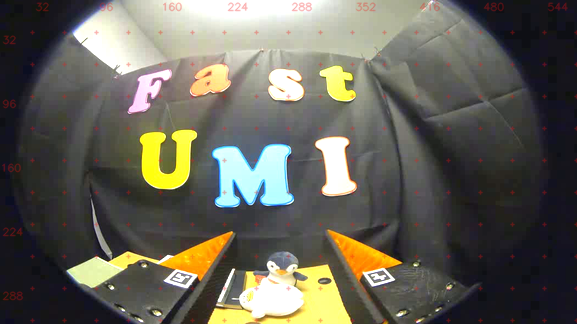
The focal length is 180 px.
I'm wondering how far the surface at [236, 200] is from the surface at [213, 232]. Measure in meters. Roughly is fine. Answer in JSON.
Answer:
{"result_m": 0.21}
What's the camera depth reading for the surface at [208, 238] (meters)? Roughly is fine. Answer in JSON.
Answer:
{"result_m": 0.68}
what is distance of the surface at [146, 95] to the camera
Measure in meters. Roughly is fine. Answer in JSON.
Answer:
{"result_m": 0.76}
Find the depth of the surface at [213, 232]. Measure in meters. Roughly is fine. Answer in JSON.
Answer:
{"result_m": 0.69}
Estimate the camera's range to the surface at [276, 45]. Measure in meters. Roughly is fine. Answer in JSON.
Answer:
{"result_m": 1.26}
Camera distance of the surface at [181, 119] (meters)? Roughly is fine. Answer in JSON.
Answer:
{"result_m": 0.76}
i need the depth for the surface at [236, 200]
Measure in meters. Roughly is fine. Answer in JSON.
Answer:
{"result_m": 0.73}
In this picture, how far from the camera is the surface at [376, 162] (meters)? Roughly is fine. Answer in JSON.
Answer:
{"result_m": 0.81}
